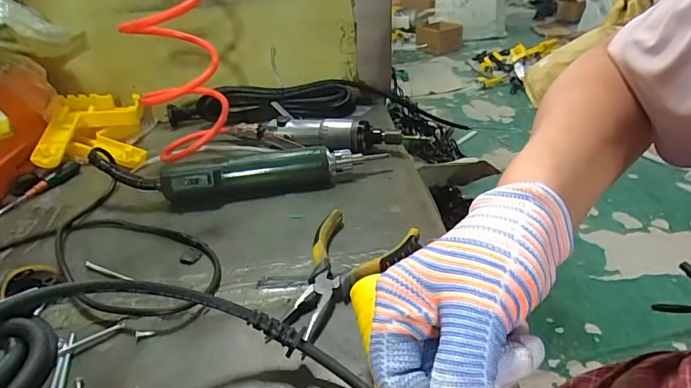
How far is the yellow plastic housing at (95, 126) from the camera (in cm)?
58.4
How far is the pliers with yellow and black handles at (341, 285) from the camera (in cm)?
36.7
